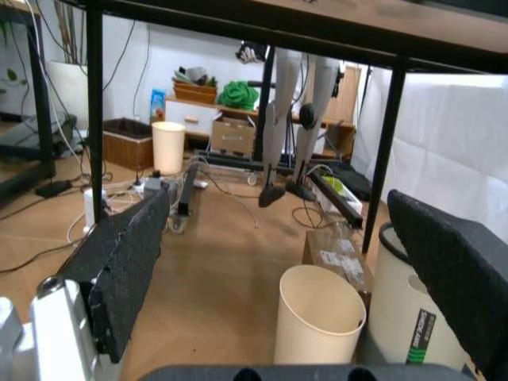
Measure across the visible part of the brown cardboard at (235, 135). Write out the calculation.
True span ≈ 35.1 cm
Endpoints: (212, 132), (254, 138)
Apparent span = √((254 - 212)² + (138 - 132)²) = 42 px
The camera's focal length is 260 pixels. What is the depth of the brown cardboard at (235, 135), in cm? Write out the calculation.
Distance = focal length × true span / apparent span = 260 × 35.1 / 42 = 217.3 cm
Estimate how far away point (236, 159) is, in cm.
207.0
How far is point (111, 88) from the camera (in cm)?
245.2
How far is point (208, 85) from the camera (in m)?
2.294
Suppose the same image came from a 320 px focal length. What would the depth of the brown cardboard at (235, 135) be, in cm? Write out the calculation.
Distance = focal length × true span / apparent span = 320 × 35.1 / 42 = 267.4 cm
